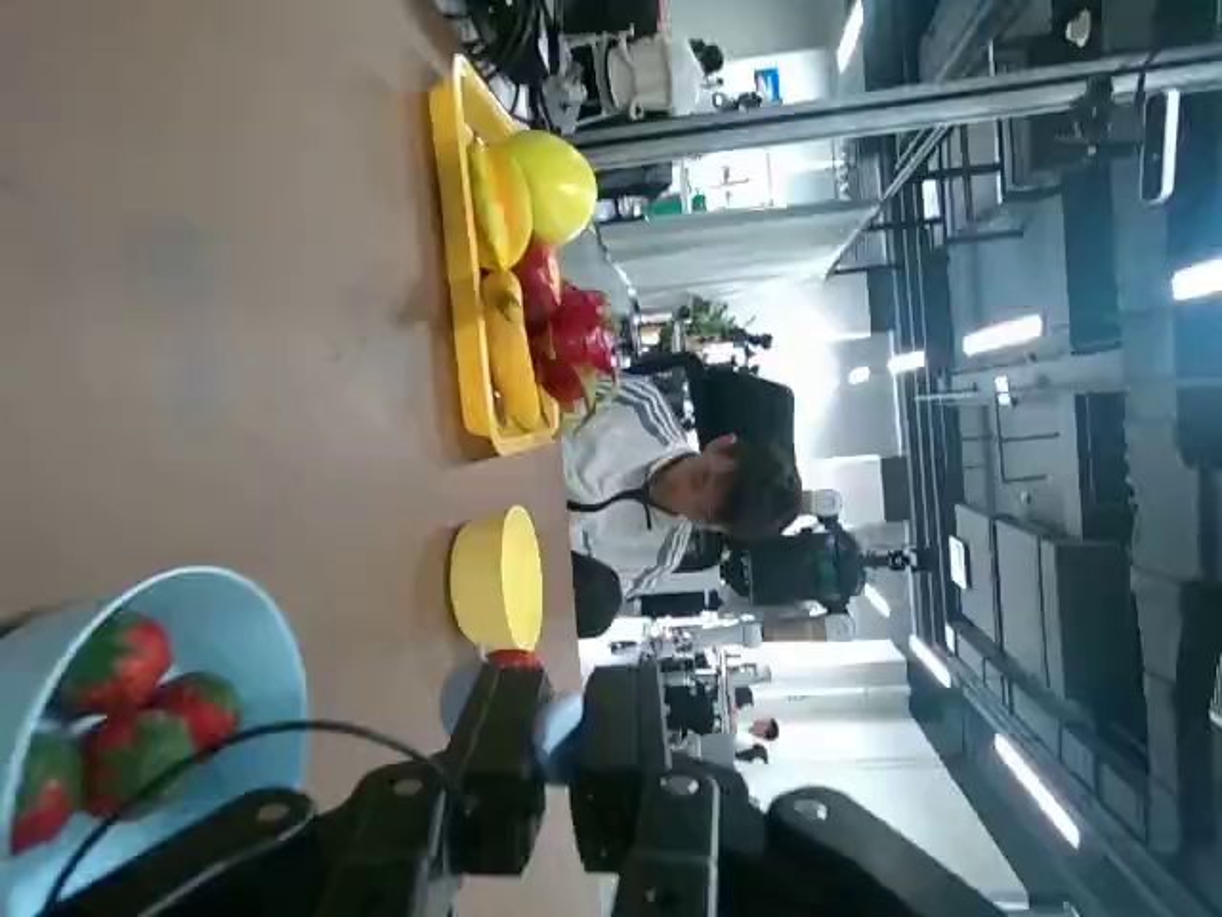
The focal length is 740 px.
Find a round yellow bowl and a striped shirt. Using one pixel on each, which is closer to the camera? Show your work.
Round yellow bowl: at (493, 554), depth ~ 54.8 cm
Striped shirt: at (634, 434), depth ~ 145.8 cm
Comparison: 54.8 < 145.8
Closer: round yellow bowl
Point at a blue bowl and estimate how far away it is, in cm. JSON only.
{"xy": [226, 629], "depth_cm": 26.4}
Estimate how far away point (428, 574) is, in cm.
53.0
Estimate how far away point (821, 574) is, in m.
2.435
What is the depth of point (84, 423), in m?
0.250
